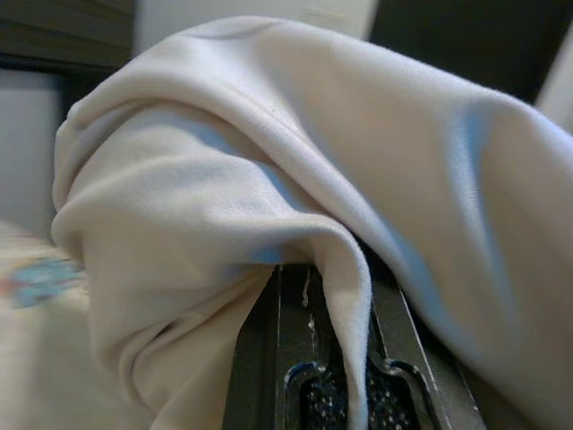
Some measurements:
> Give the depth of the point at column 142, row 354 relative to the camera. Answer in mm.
Roughly 105 millimeters from the viewpoint.
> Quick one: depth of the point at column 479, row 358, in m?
That's 0.063 meters.
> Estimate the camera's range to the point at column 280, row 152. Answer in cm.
Maybe 7.7 centimeters.
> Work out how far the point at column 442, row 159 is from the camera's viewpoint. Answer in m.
0.066 meters or so.
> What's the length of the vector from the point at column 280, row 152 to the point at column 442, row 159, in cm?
I get 3.2 centimeters.
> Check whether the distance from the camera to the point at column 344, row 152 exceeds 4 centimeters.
yes
